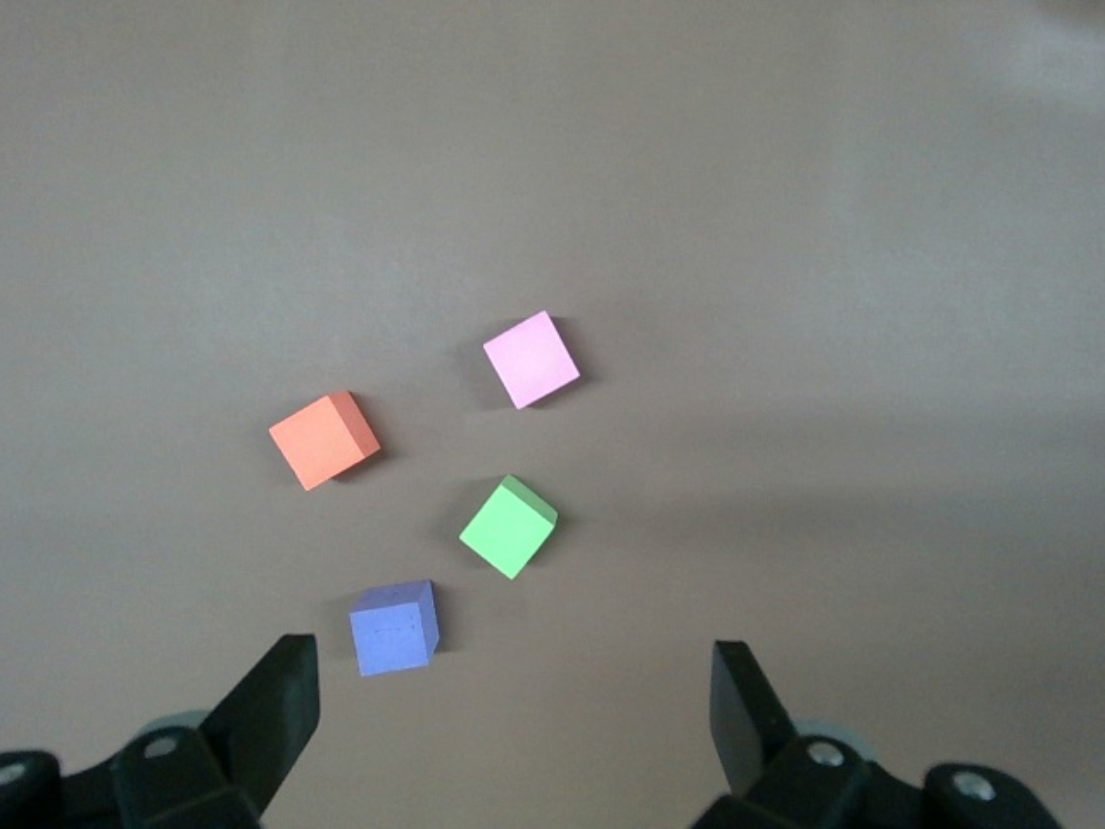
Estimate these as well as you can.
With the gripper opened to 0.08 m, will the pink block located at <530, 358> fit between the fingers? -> Yes.
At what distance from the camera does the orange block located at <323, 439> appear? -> Approximately 0.570 m.
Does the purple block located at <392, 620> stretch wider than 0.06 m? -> Yes.
